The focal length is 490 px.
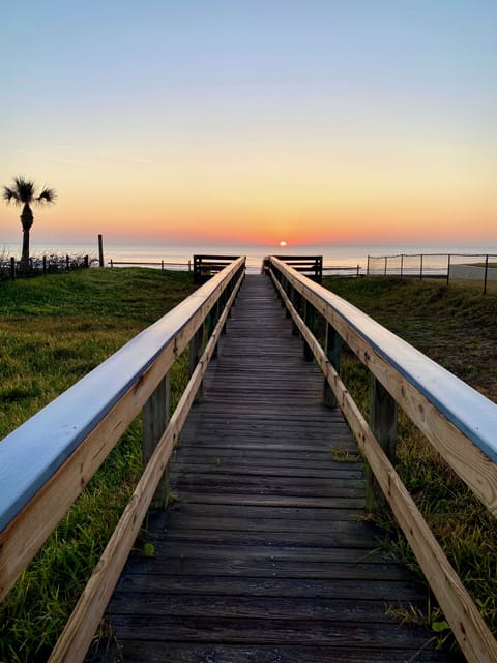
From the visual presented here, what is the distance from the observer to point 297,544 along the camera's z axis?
2227 millimetres

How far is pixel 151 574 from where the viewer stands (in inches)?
77.5

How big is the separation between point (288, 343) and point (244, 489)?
4280 millimetres

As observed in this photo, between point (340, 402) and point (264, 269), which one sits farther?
point (264, 269)

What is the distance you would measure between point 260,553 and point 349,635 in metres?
0.56

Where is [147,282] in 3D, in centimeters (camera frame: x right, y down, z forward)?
(-514, -248, 2516)

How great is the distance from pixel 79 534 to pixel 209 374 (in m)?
2.85

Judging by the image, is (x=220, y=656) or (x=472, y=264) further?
(x=472, y=264)

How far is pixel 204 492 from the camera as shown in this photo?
2680mm

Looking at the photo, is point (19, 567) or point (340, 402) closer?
point (19, 567)

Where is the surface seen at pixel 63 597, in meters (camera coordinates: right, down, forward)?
(-0.74, 1.06, 1.97)

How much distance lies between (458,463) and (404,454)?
8.06 ft

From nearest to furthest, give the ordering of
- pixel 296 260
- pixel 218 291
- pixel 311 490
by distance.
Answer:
pixel 311 490
pixel 218 291
pixel 296 260

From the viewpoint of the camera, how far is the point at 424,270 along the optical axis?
24.5 m

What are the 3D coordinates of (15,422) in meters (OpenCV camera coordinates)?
(-2.08, 0.81, 4.41)

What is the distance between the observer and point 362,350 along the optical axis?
7.76 feet

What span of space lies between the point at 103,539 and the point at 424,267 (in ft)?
78.2

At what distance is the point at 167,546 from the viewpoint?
7.10 ft

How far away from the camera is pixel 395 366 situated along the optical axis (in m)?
1.71

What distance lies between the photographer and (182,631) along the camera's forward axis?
1.68m

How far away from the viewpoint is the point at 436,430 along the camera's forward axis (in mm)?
1347

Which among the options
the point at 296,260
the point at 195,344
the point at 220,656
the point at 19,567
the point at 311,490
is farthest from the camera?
the point at 296,260

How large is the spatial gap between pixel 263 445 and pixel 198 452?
46cm
